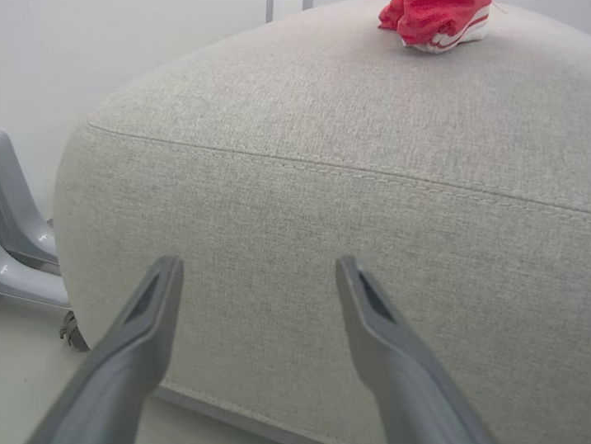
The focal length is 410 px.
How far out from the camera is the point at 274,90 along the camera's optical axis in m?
0.281

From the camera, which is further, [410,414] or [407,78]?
[407,78]

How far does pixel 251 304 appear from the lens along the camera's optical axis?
0.260 meters

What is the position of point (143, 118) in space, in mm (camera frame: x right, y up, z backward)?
(-106, 73, -278)

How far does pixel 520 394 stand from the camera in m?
0.229

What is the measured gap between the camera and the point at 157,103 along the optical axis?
286 millimetres

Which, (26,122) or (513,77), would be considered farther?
(26,122)

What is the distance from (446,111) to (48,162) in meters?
0.583

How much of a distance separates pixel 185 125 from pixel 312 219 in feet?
0.359

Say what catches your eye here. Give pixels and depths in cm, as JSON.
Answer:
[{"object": "seat", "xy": [404, 244], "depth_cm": 22.1}]

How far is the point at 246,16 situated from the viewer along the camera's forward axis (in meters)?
1.228

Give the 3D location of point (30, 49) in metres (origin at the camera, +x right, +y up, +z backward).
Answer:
(-0.360, 0.237, -0.528)

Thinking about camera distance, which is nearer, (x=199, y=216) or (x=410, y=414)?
(x=410, y=414)

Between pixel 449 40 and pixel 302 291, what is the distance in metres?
0.222

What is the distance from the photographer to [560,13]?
1.177 meters

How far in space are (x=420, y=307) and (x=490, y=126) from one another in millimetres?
112

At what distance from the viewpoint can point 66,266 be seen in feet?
1.057

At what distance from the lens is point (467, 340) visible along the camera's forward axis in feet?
0.739
